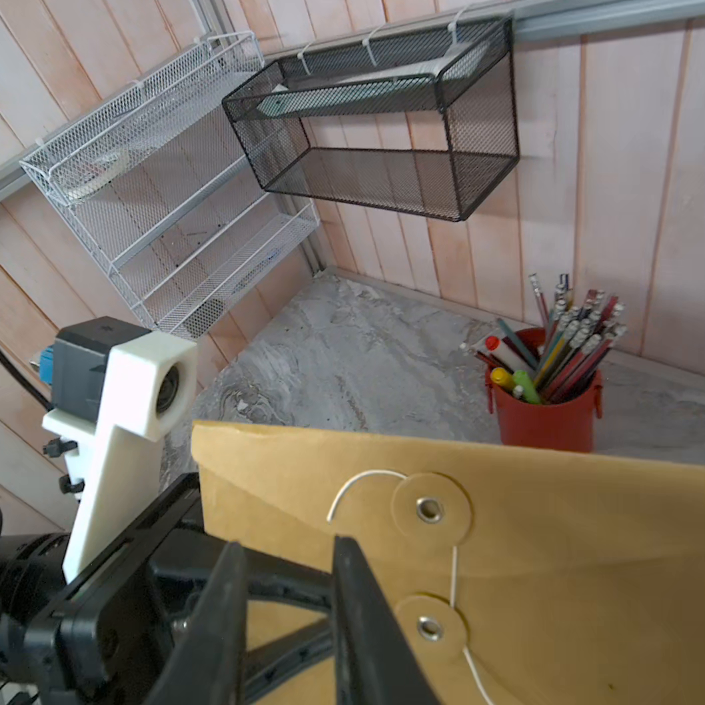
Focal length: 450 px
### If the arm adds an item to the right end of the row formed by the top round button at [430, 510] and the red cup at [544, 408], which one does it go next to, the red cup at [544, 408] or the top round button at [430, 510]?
the red cup

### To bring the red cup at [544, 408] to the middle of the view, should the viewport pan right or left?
right

